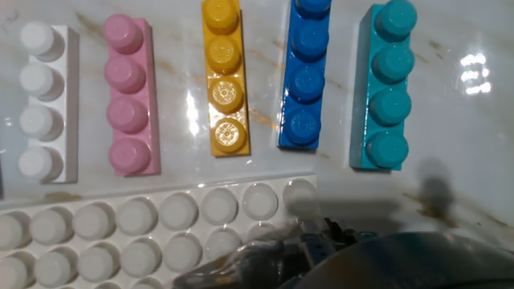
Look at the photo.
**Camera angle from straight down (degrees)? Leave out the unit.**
2

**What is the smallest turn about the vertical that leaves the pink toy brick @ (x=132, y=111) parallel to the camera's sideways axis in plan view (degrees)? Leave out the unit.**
86

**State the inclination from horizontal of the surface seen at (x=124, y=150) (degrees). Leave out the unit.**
4

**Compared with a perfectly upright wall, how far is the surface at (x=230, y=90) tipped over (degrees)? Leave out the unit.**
86

